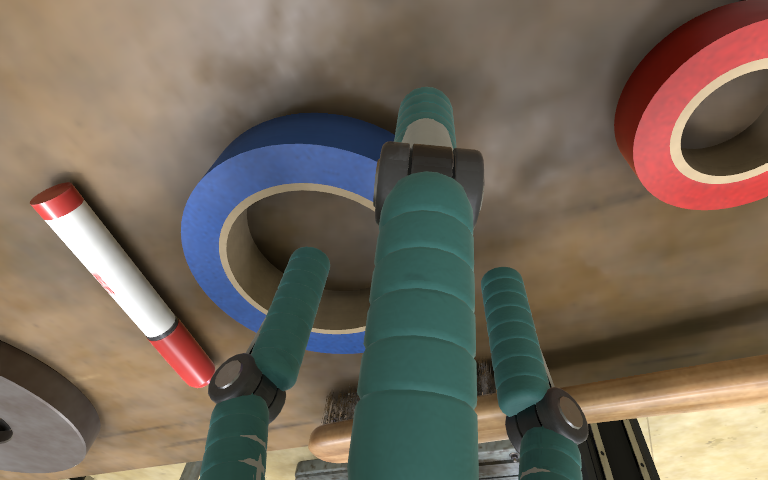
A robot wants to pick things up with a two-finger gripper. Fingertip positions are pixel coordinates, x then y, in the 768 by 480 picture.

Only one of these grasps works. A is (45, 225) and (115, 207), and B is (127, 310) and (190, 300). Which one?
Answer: B

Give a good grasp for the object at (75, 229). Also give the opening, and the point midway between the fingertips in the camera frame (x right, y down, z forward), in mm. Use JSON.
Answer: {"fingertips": [[121, 319], [208, 304]], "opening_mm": 57, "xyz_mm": [-120, 39, 237]}

